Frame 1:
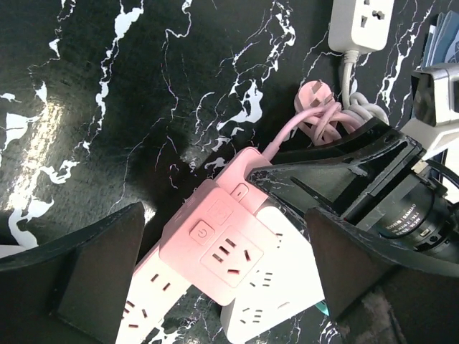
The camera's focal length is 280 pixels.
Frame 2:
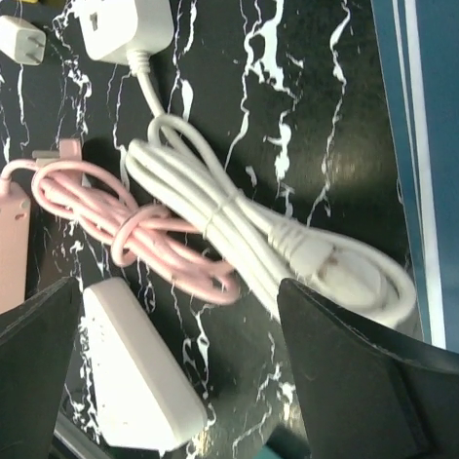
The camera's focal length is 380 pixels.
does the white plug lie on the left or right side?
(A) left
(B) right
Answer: (A) left
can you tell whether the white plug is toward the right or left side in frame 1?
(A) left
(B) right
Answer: (B) right
